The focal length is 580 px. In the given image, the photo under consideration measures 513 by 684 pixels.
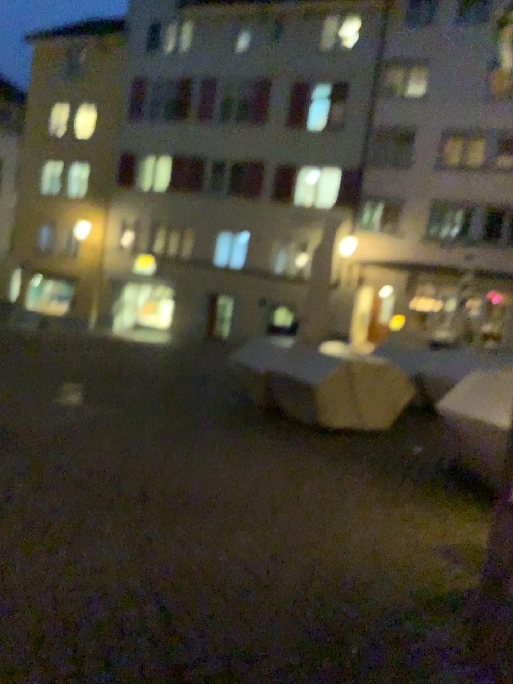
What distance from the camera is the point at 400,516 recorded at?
12.0 ft

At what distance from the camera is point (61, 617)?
222cm

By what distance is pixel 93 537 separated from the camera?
116 inches

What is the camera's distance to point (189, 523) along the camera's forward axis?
3219mm

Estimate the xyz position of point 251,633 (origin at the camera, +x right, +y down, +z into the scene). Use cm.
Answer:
(-2, 116, 224)

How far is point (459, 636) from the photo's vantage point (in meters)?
2.37

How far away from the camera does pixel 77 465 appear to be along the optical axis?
160 inches

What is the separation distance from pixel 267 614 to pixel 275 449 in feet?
8.28

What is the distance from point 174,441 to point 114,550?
2021 millimetres

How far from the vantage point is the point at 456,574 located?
2.91m

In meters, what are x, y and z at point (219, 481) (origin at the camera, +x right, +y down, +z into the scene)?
(-0.25, 1.00, 3.97)

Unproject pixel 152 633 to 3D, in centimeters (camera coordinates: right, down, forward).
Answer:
(-39, 112, 216)

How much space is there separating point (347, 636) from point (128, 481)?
1.95 meters

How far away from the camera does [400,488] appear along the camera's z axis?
13.7 feet

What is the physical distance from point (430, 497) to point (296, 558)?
151 cm

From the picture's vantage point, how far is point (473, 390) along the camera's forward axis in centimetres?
473
